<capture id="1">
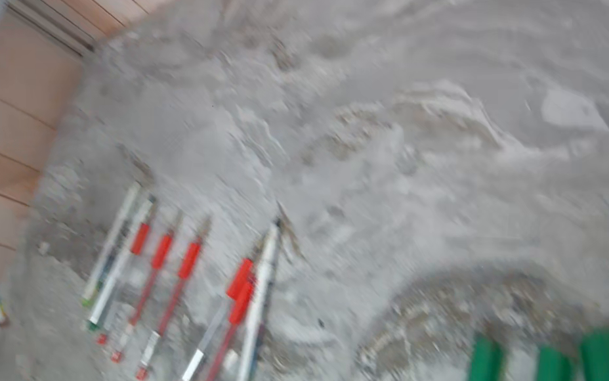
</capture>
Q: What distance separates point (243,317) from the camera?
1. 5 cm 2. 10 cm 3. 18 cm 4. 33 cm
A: 4. 33 cm
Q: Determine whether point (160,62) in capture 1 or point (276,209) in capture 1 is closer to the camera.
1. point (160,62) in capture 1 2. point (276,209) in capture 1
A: 2. point (276,209) in capture 1
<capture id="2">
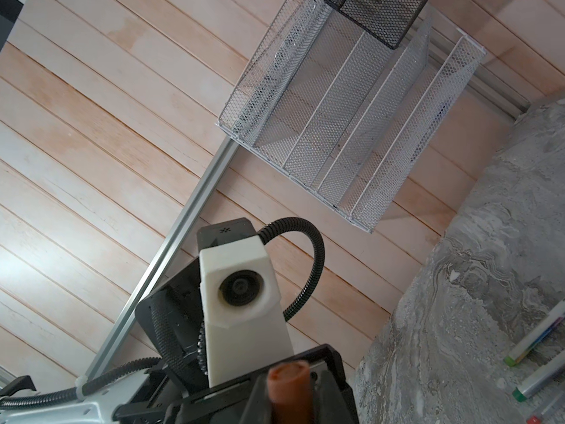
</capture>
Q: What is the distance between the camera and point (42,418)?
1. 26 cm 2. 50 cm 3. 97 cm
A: 1. 26 cm
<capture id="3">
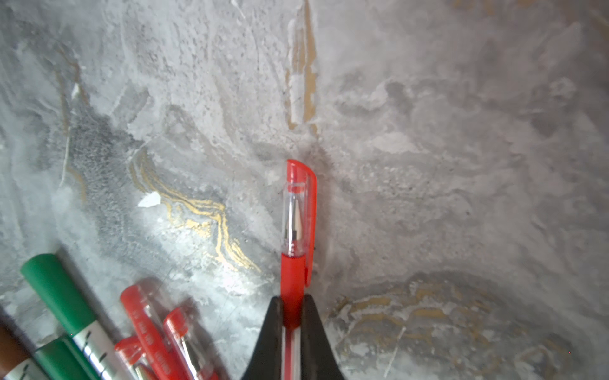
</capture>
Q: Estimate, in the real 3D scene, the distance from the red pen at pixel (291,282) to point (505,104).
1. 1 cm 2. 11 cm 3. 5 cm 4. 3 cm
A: 2. 11 cm
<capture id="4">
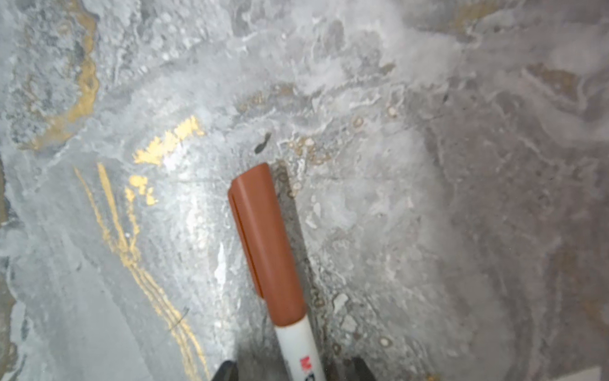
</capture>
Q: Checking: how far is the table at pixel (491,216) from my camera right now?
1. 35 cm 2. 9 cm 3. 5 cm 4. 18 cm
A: 2. 9 cm
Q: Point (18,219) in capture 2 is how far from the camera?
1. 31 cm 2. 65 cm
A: 2. 65 cm
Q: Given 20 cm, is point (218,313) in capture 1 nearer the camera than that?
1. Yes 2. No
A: 2. No
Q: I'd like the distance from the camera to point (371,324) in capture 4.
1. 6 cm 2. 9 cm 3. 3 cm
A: 2. 9 cm
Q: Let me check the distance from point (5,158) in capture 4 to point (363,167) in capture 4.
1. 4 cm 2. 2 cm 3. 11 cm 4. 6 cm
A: 3. 11 cm
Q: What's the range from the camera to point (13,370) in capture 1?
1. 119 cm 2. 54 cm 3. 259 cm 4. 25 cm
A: 2. 54 cm
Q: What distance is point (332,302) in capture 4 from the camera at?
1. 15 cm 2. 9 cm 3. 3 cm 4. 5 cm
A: 2. 9 cm
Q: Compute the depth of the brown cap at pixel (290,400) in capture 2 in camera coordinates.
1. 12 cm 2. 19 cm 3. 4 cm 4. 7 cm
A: 4. 7 cm
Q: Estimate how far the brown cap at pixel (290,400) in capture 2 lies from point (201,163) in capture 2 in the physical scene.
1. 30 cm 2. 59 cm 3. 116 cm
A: 2. 59 cm
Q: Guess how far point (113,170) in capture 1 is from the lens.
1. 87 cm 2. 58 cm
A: 2. 58 cm
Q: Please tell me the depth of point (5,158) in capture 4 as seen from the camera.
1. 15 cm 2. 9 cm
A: 2. 9 cm
